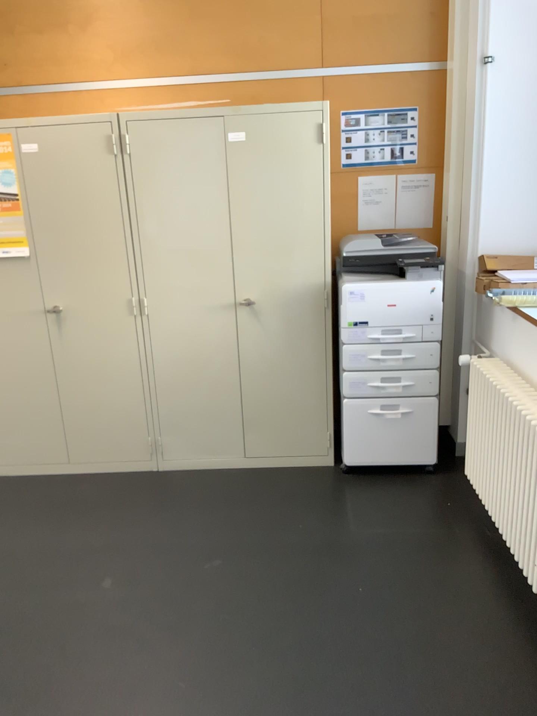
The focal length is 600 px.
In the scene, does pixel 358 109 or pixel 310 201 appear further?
pixel 358 109

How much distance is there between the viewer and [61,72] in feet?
10.8

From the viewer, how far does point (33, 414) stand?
11.0 ft

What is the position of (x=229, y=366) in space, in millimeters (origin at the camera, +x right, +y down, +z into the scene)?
(-204, 87, 3223)

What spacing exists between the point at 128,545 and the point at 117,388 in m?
0.91

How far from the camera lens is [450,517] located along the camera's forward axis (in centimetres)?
279

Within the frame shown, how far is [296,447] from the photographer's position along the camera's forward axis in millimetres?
3352

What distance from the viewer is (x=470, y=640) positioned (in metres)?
2.06

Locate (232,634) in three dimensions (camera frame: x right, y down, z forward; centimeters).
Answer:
(-13, 101, 213)

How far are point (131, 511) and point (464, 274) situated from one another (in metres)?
2.12

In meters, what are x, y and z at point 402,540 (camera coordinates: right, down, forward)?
(0.59, 0.83, 2.63)

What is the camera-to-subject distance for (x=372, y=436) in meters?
3.17

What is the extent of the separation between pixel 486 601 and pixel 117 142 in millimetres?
2572

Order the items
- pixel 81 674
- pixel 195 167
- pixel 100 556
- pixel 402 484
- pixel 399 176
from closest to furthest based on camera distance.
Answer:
pixel 81 674, pixel 100 556, pixel 195 167, pixel 402 484, pixel 399 176

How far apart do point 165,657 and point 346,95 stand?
2.87 meters

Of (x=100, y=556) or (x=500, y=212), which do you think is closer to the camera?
(x=100, y=556)

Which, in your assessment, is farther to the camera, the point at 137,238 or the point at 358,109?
the point at 358,109

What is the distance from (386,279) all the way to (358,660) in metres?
1.74

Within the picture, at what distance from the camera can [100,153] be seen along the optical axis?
9.63ft

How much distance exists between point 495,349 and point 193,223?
1.62m

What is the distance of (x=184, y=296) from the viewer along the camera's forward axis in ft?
10.2

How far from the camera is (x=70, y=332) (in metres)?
3.21

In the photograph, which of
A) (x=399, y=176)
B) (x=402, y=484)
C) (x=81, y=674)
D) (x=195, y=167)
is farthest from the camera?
(x=399, y=176)
